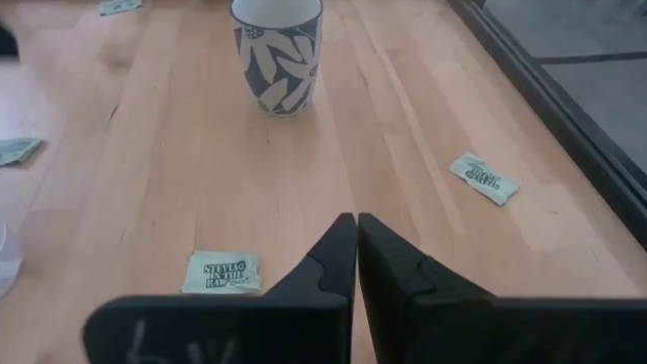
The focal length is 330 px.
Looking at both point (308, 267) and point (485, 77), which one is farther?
point (485, 77)

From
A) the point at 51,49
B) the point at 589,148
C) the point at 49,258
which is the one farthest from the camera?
the point at 51,49

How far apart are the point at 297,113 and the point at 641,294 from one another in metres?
0.34

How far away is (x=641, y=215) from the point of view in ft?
0.96

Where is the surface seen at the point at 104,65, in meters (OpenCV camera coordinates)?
(-0.276, -0.147, 0.411)

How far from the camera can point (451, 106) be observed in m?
0.40

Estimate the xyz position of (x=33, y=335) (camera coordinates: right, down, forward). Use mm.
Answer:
(-198, 105, 223)

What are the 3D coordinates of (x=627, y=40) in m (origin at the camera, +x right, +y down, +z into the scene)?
(2.180, -1.017, 2.374)

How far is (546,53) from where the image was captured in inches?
87.45

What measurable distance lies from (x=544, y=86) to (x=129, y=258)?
479 millimetres

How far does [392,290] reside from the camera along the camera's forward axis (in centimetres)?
7.2

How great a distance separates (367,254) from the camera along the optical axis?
9.2 cm

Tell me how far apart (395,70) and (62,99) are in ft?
1.30

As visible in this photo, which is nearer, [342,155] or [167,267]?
[167,267]

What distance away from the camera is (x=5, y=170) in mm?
306

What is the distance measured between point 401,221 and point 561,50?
268.1 cm

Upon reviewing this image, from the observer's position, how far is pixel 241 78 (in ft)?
1.34

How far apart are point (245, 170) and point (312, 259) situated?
0.845ft

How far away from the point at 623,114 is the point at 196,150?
7.868 feet

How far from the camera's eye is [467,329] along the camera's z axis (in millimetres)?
43

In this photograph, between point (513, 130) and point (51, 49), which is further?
point (51, 49)

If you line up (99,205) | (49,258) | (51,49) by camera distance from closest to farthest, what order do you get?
(49,258)
(99,205)
(51,49)

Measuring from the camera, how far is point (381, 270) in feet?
0.26
